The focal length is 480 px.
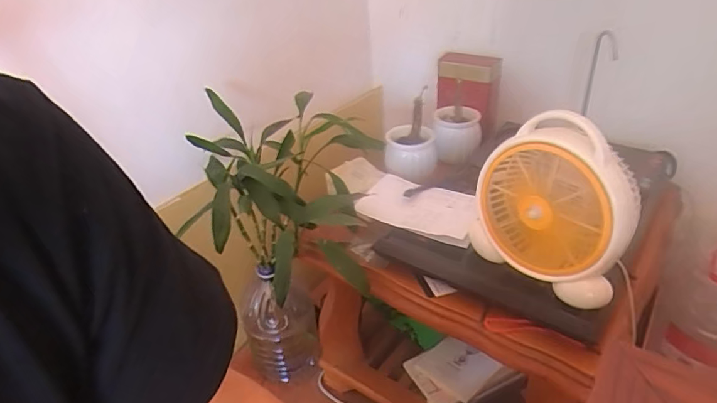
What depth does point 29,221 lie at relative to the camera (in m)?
0.204

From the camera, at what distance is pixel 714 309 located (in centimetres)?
91.9

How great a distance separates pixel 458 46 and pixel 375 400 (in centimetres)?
92.2

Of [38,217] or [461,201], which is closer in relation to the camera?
[38,217]

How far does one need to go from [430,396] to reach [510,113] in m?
0.751

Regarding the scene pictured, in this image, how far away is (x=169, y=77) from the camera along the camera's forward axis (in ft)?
3.102

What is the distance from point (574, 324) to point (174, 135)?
0.779 metres

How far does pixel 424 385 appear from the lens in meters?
1.027

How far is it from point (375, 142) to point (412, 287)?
1.042 ft

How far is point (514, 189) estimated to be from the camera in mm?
754

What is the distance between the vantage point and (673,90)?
1036mm

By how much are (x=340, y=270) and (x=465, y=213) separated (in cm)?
24.4

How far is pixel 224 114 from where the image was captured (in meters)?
0.904

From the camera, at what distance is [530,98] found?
1.281m

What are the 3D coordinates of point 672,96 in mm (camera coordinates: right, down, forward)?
(685, -228, 1048)

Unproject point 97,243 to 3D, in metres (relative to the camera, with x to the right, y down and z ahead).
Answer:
(-0.121, 0.019, 0.226)

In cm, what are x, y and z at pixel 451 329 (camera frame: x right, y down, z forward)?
(14.6, 20.2, 76.2)

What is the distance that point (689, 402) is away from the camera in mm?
344

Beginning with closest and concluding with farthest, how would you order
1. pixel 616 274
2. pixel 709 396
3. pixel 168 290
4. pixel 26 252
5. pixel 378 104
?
pixel 26 252 < pixel 168 290 < pixel 709 396 < pixel 616 274 < pixel 378 104

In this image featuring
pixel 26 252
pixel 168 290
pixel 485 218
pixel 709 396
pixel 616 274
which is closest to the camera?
pixel 26 252

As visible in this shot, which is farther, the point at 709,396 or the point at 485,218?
the point at 485,218

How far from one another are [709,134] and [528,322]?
0.765m

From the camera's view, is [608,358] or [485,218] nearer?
[608,358]
